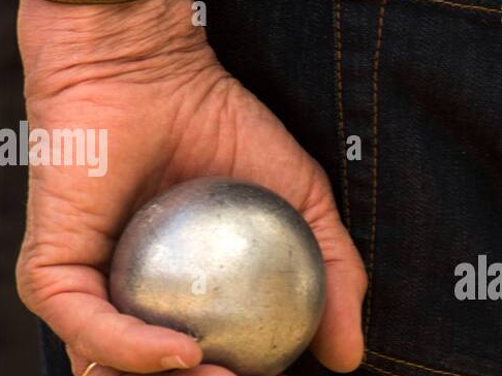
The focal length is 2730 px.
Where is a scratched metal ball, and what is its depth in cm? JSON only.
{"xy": [224, 272], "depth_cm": 93.0}
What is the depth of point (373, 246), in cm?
96.1
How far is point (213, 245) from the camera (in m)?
0.921
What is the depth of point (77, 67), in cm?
93.8
